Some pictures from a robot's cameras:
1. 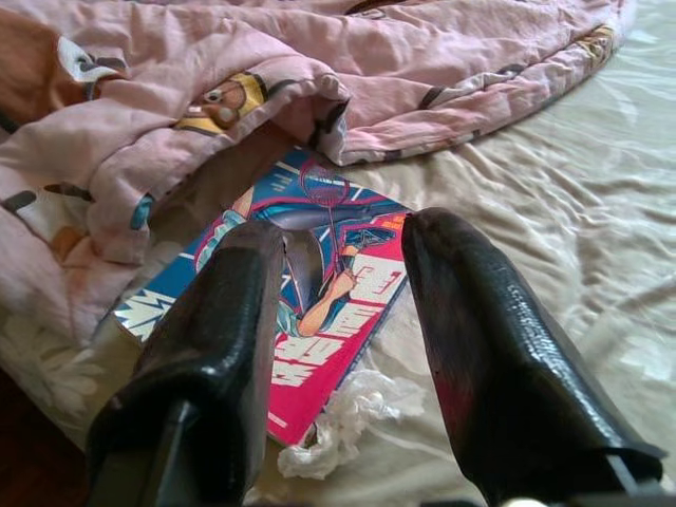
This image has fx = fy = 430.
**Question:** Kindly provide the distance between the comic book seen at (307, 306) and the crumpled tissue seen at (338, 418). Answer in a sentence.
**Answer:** The distance is about 8.1 cm.

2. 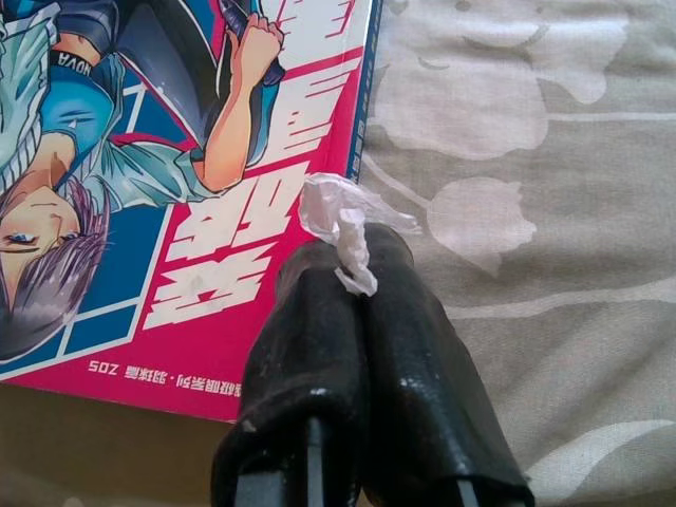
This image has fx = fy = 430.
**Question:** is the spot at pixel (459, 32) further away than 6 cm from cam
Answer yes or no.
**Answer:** yes

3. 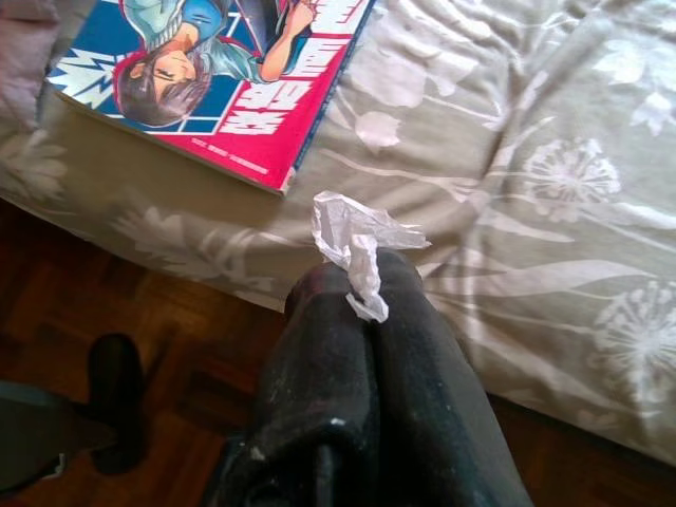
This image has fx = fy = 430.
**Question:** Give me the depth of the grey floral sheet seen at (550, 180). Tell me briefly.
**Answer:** Maybe 29.0 cm.

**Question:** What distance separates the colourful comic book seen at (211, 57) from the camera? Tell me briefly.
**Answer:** Maybe 26.8 cm.

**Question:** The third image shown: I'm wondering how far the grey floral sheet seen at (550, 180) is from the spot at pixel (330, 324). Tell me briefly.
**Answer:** Around 27.9 cm, point to point.

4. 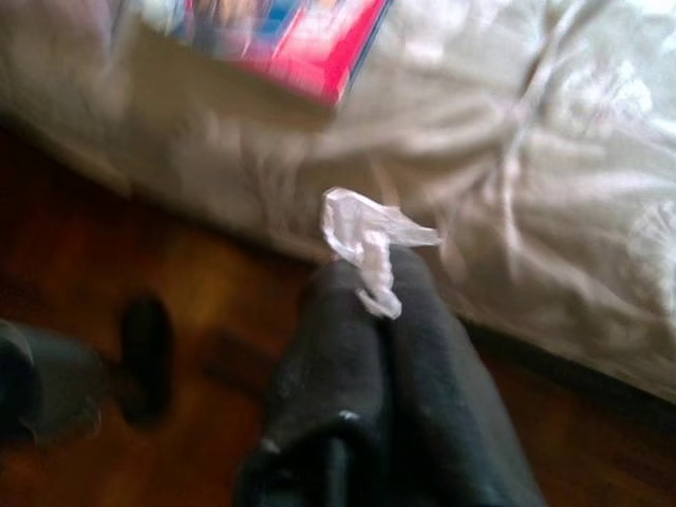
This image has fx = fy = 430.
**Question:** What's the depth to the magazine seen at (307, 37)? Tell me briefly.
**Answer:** 25.4 cm.

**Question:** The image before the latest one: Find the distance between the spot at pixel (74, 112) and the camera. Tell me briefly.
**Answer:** Maybe 28.2 cm.

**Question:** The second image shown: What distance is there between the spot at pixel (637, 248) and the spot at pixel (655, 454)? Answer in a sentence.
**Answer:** That's roughly 5.3 cm.

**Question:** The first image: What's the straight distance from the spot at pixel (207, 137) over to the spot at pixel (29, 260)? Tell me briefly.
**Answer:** About 14.8 cm.

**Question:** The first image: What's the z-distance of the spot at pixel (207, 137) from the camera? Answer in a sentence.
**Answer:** It's 30.3 cm away.

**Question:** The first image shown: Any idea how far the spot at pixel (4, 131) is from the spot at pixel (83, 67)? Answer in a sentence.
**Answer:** It comes to 8.1 cm.

